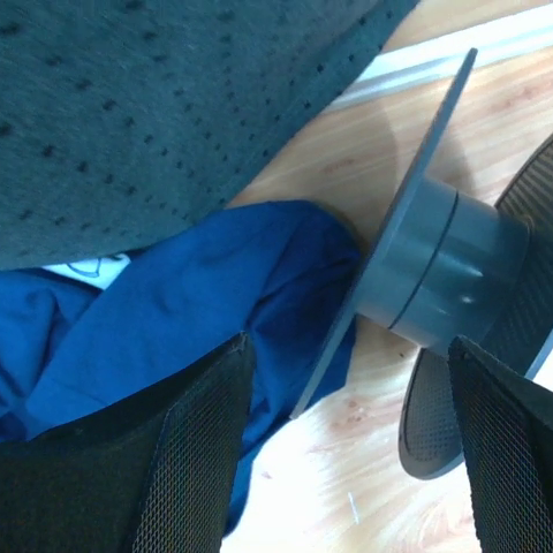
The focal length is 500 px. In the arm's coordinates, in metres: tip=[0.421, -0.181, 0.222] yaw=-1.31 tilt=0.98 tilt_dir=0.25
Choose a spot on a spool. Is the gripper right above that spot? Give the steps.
Spool: at (476, 270)
Where the gripper would land: (345, 337)
Error right in the image ≈ 0.057 m
Error up in the image ≈ 0.032 m
Image right, in the arm's axes = (cos(yaw), sin(yaw)) = (cos(-1.31), sin(-1.31)) = (0.258, -0.966)
Image up, in the arm's axes = (-sin(yaw), cos(yaw)) = (0.966, 0.258)
Move = error right × image right + error up × image up = 0.057 × (0.258, -0.966) + 0.032 × (0.966, 0.258) = (0.046, -0.047) m
Target = tip + move = (0.421, -0.181) + (0.046, -0.047) = (0.467, -0.228) m
Length of the move = √(0.046² + (-0.047)²) = 0.066 m
Lined up (within 0.02 m)? 0.066 ≥ 0.02, so no
